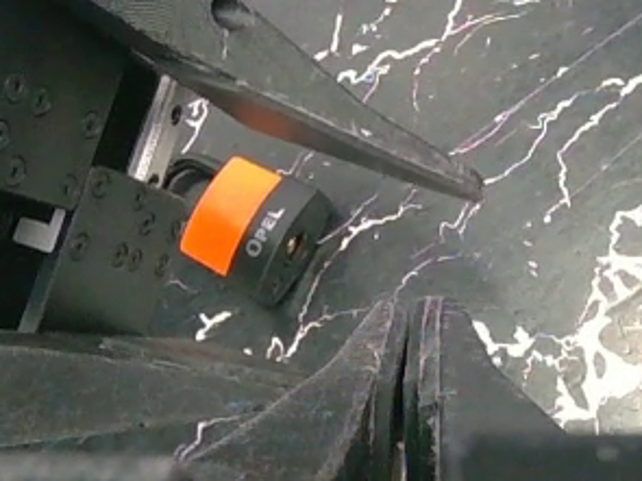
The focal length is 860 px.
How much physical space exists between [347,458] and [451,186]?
0.481ft

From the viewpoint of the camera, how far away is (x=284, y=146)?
0.35 meters

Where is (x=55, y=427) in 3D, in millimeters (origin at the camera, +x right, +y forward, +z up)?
(-50, 175, -36)

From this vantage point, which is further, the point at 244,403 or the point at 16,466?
the point at 244,403

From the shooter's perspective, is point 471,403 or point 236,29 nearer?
point 471,403

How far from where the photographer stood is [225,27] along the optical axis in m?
0.18

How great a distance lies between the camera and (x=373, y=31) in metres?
0.35

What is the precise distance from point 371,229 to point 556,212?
7.0cm

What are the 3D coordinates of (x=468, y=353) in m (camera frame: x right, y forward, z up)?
(0.019, 0.110, -0.015)

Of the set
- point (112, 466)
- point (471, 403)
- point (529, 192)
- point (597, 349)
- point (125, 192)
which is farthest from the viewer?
point (529, 192)

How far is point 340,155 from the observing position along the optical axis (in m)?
0.22

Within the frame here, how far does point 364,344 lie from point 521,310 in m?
0.19

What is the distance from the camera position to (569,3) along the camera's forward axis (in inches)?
12.71

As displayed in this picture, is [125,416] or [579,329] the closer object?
[125,416]

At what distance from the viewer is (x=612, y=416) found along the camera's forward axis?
28.1 centimetres

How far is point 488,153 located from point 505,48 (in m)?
0.04

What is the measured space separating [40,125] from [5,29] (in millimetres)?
22

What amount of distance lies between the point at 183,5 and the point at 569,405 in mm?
189

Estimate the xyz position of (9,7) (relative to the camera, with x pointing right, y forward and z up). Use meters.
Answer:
(-0.056, 0.165, 0.042)

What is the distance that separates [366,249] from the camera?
32.5 centimetres

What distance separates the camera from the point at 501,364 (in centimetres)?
29.7

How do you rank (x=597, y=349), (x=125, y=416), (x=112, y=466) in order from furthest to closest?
(x=597, y=349)
(x=125, y=416)
(x=112, y=466)

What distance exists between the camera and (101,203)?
0.21m
